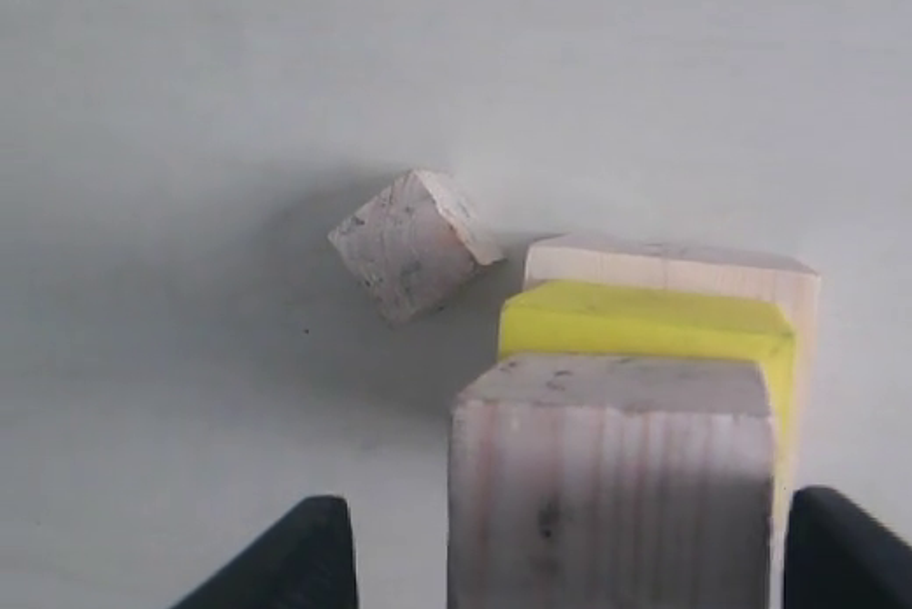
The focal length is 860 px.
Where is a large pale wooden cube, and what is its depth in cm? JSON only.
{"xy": [609, 476], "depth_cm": 12.1}
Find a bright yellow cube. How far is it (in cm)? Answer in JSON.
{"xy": [583, 318], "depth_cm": 17.8}
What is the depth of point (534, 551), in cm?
12.4
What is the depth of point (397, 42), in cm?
32.0
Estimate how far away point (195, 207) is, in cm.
34.6
